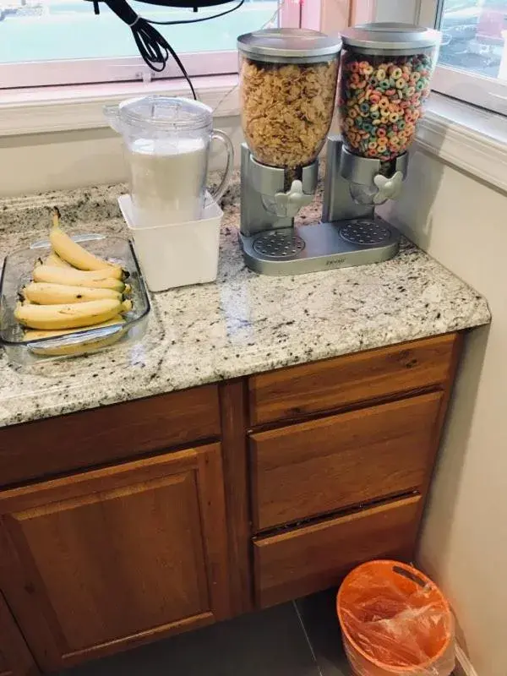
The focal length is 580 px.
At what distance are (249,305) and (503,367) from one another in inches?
17.5

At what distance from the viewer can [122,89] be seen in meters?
1.27

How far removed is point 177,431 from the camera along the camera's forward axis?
0.96 meters

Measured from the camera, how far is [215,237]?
1.03 m

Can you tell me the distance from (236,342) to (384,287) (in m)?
0.31

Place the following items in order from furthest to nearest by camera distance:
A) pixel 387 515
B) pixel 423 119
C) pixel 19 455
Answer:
pixel 387 515 > pixel 423 119 > pixel 19 455

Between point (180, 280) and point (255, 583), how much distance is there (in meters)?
0.67

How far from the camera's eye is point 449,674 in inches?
51.4

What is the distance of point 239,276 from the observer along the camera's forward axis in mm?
1097

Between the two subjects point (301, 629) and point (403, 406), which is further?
point (301, 629)

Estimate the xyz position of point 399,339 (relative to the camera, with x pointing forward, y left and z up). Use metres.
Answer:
(0.96, -0.24, 0.00)

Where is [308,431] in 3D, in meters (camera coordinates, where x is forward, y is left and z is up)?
(1.04, -0.10, -0.17)

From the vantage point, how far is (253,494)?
1095 millimetres

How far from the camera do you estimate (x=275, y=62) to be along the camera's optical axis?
0.89 m

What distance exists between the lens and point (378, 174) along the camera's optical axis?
3.36ft

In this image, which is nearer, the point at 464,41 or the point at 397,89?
the point at 397,89

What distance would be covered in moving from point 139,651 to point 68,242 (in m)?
0.97

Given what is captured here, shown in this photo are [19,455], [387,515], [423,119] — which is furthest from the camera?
[387,515]

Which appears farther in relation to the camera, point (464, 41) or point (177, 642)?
point (177, 642)

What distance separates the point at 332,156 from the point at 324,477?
616 millimetres

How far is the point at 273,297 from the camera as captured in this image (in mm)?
1032

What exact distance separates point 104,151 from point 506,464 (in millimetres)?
1011

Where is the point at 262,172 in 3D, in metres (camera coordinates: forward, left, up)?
(1.01, -0.02, 0.29)
